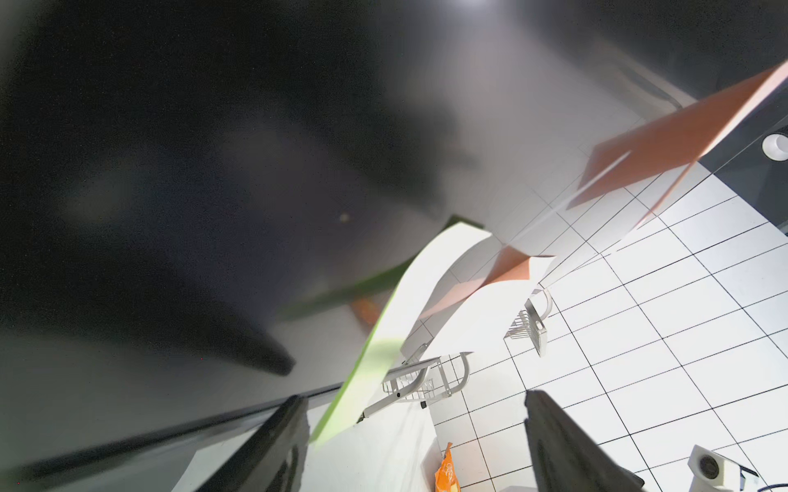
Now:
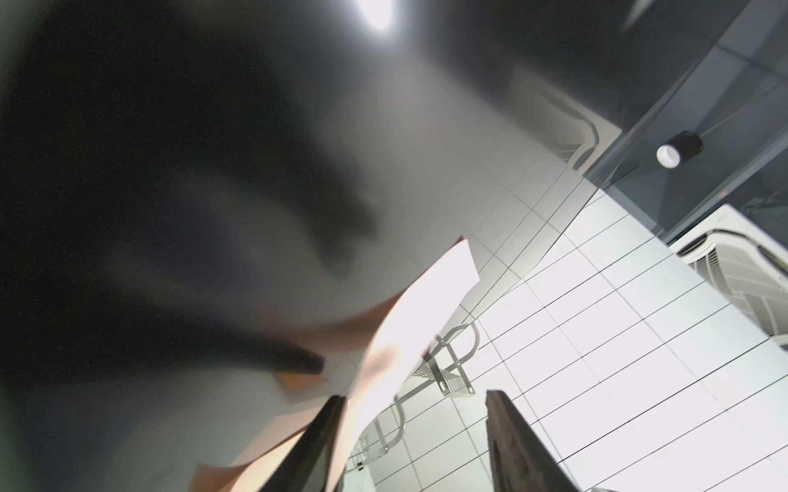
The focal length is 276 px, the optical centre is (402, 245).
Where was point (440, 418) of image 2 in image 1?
[498, 378]
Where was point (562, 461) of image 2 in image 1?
[628, 437]
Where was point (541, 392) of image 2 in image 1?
[611, 366]
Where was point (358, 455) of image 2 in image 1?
[423, 393]
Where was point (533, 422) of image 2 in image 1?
[600, 395]
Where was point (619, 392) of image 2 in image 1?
[704, 378]
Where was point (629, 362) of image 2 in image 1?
[719, 349]
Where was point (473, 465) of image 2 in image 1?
hidden
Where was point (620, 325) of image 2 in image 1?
[713, 311]
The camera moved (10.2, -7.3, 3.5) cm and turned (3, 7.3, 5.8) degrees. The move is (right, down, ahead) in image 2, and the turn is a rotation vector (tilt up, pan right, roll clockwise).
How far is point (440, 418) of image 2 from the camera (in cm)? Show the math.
In image 1: (498, 378)
Lens distortion: small, but non-square pixels can throw off triangulation
Depth ≈ 72.4 cm
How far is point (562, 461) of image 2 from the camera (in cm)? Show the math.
In image 1: (628, 437)
Lens distortion: small, but non-square pixels can throw off triangulation
Depth ≈ 60.9 cm
